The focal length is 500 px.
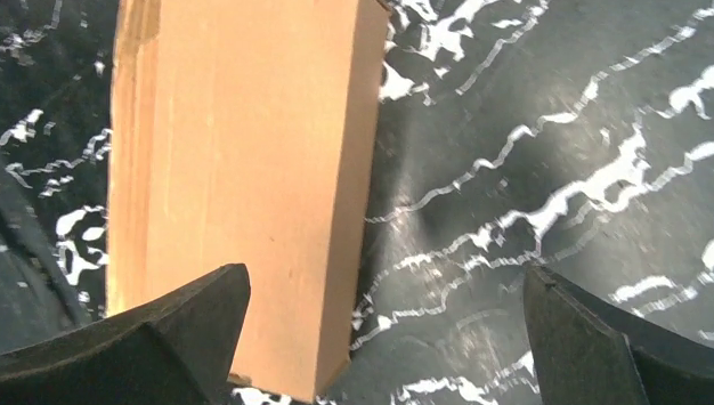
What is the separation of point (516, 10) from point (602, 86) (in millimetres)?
52

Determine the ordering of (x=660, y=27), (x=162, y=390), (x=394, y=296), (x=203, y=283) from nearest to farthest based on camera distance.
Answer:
(x=162, y=390) < (x=203, y=283) < (x=660, y=27) < (x=394, y=296)

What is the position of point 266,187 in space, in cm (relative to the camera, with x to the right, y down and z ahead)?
(-3.8, -0.6, 21.7)

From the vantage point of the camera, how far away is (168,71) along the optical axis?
0.23 metres

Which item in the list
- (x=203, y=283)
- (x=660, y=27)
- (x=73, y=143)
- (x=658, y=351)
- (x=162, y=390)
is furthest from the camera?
(x=73, y=143)

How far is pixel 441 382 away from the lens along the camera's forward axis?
25.4 cm

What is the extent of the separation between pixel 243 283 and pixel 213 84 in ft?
0.34

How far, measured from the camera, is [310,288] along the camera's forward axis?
21.5cm

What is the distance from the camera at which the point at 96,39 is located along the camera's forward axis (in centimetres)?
30.2

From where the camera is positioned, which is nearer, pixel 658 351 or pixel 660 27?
pixel 658 351

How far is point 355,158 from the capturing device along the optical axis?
0.22 metres

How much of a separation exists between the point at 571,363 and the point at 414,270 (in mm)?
152

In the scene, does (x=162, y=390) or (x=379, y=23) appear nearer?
(x=162, y=390)

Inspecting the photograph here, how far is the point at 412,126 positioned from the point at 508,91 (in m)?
0.05

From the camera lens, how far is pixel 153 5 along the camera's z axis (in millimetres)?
238

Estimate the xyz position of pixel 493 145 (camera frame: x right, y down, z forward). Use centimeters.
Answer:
(6.6, -2.7, 23.3)

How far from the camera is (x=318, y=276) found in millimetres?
213

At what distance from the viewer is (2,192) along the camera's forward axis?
34.2 cm

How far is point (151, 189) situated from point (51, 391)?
0.579 feet

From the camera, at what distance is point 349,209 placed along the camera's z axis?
22.9 cm

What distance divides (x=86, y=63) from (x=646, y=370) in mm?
328

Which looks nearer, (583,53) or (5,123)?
(583,53)

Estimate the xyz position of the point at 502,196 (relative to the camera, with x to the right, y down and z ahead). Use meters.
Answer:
(0.071, -0.003, 0.234)
